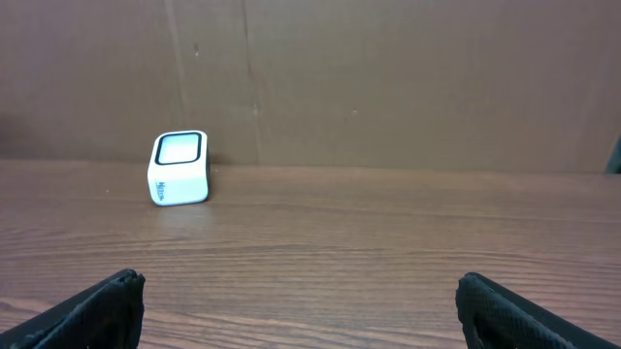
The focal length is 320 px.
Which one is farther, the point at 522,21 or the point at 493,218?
the point at 522,21

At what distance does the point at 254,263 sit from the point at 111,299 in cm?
31.5

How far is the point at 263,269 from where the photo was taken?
1.213 feet

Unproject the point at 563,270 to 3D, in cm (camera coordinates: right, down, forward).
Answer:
(29.3, 11.2, 35.7)

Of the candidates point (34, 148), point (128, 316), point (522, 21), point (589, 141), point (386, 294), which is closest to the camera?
point (128, 316)

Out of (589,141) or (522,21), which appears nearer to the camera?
(522,21)

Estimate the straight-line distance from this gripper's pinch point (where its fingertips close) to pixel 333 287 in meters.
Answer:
0.266

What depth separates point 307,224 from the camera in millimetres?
453

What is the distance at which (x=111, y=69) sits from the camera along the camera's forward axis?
616mm

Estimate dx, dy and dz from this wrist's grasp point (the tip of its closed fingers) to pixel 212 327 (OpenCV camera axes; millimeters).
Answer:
(-92, 113, 206)

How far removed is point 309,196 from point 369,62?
254mm

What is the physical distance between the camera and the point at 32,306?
328 mm

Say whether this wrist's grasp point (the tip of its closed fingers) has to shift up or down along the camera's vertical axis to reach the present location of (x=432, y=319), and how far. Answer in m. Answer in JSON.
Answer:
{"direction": "down", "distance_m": 0.107}

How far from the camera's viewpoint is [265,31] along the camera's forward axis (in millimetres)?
547

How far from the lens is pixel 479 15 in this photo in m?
0.492

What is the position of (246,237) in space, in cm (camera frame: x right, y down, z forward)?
(-8.3, 8.7, 43.0)

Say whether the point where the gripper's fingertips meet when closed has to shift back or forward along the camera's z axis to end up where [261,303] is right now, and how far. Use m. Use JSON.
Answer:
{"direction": "forward", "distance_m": 0.230}

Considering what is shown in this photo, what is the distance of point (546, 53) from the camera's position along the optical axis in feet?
1.648

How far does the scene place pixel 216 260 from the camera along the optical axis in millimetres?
388

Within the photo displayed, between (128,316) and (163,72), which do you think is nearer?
(128,316)

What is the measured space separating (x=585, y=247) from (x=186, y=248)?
0.508 meters

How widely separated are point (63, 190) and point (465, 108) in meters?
0.741

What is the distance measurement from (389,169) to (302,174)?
172 millimetres

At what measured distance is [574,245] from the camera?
1.296 ft

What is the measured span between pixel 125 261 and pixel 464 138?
578 millimetres

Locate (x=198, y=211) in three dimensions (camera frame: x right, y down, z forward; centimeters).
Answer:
(-17.1, 6.0, 49.1)

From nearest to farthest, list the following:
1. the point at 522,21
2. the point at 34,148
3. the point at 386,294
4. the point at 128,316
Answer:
the point at 128,316
the point at 386,294
the point at 522,21
the point at 34,148
